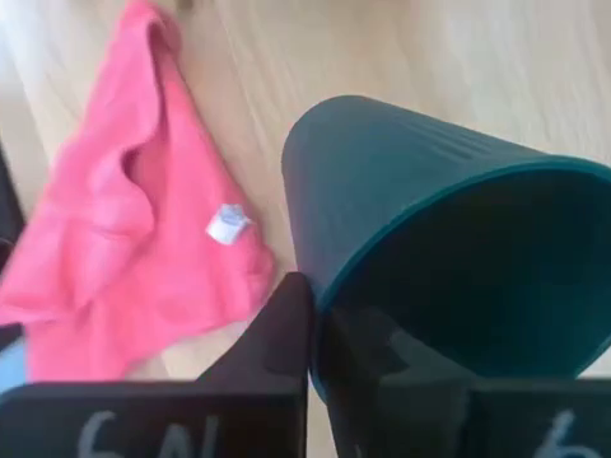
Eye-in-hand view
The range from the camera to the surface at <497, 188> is 13.7 centimetres.
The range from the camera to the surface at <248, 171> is 29.0 centimetres.
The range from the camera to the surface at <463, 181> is 7.7 centimetres.
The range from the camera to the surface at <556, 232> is 12.2 centimetres.
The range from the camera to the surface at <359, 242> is 8.1 centimetres.
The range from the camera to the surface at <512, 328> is 12.9 centimetres.
